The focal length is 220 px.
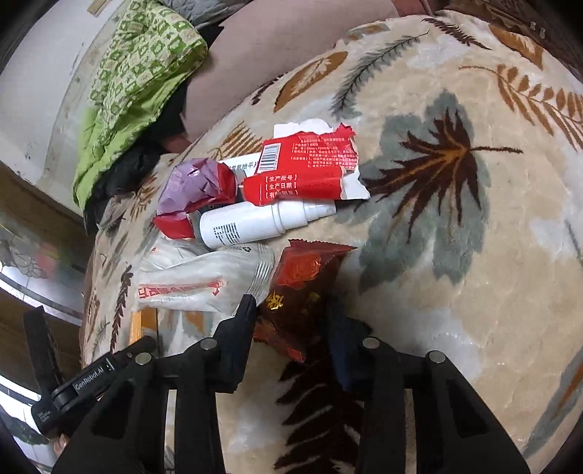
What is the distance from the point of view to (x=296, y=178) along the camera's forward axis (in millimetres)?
137

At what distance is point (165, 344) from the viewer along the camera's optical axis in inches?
7.59

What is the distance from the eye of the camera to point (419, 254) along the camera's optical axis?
0.10 meters

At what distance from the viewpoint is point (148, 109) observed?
1.313ft

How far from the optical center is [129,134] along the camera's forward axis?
42.2 cm

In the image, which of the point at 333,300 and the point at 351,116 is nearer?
the point at 333,300

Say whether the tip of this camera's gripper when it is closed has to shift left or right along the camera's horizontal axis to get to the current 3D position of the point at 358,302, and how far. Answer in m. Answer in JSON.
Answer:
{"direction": "right", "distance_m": 0.035}

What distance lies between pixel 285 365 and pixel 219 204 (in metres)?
0.12

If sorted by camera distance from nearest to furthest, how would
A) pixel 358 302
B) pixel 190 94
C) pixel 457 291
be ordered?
1. pixel 457 291
2. pixel 358 302
3. pixel 190 94

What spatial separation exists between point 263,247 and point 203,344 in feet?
0.31

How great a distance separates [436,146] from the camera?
0.12m

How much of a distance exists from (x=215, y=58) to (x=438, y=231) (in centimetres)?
53.4

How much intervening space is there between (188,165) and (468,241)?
0.18 meters

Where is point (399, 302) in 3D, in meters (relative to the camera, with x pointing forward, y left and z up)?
(0.100, -0.054, -0.030)

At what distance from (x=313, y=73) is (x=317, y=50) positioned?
157 millimetres

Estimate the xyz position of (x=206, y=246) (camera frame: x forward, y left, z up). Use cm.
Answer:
(16.5, 6.4, -0.3)

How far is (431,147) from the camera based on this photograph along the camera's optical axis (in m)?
0.12

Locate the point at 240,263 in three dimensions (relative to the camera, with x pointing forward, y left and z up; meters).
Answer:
(0.148, 0.034, -0.014)

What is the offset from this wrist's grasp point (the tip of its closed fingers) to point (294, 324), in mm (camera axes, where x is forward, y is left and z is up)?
(-21, -1, -5)

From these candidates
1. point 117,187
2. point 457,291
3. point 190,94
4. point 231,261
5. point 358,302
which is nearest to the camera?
point 457,291

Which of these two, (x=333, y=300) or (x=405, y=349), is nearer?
(x=405, y=349)

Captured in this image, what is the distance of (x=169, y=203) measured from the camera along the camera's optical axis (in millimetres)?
148

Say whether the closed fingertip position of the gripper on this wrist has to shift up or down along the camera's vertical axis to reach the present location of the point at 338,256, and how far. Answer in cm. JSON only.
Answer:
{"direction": "up", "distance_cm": 2.9}

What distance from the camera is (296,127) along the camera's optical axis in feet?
0.57

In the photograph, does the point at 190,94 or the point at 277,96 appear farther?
the point at 190,94

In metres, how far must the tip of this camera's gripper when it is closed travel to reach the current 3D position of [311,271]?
0.03

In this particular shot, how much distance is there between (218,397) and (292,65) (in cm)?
54.9
